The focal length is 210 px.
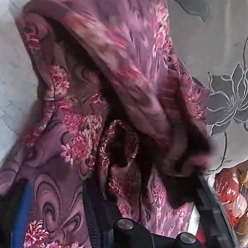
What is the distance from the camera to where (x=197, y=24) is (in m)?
0.271

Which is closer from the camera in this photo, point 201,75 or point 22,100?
point 22,100

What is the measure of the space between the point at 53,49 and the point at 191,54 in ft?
0.771

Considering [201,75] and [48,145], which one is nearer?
[48,145]

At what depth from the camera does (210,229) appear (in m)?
0.174

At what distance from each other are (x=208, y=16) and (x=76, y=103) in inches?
9.77

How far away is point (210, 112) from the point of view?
1.260ft

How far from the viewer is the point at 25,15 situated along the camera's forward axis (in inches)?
4.99

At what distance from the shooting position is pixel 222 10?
10.21 inches

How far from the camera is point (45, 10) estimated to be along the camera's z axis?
0.117 m

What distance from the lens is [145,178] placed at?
187 mm

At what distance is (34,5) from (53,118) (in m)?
0.080

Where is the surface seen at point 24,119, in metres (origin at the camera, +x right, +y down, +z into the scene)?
(-0.065, -0.003, 0.129)

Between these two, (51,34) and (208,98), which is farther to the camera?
(208,98)

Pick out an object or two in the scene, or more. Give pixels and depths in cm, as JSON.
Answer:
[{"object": "grey flowered pillow", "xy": [221, 26], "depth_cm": 27.6}]

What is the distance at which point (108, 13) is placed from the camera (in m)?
0.138

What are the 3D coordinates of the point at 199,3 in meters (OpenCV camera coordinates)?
(0.119, -0.166, 0.252)

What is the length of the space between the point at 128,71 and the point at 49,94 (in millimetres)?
54
